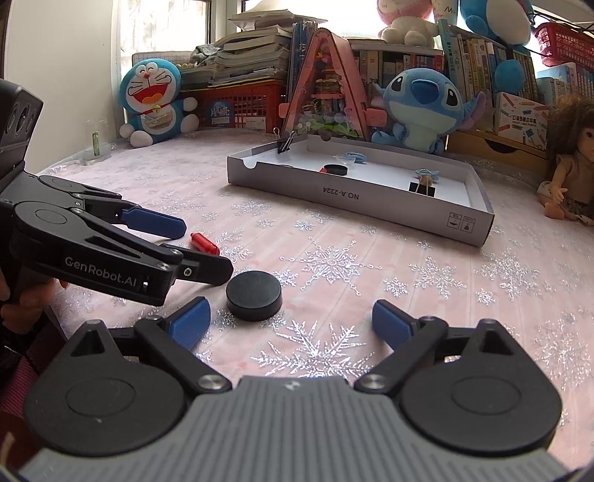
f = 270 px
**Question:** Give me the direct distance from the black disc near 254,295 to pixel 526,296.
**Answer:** approx 20.9cm

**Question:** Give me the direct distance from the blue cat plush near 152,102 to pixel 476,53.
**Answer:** approx 78.8cm

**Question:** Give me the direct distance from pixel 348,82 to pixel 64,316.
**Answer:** approx 50.5cm

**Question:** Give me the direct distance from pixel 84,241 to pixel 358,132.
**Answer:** approx 46.8cm

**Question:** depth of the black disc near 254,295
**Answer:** Its depth is about 15.6cm.

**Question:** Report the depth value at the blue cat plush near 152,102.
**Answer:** That's 59.0cm.

